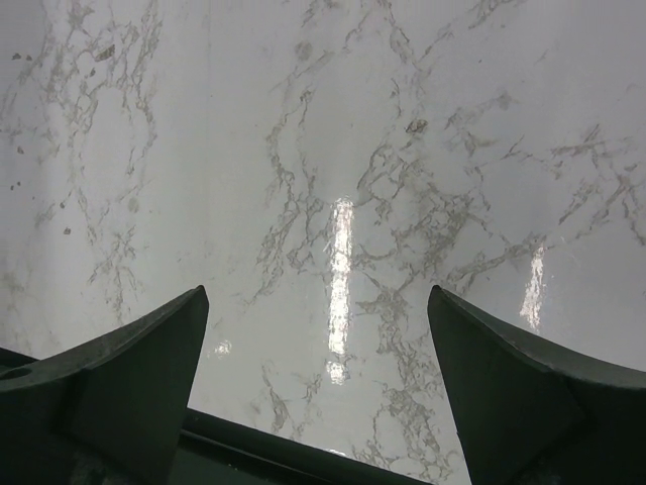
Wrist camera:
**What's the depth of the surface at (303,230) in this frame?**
~27.8 centimeters

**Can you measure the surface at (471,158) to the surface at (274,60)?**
~15.2 centimeters

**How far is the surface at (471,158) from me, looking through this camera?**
~23.1 centimeters

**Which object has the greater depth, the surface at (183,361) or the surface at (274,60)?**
The surface at (274,60)

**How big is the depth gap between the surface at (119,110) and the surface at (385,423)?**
~7.4 centimeters

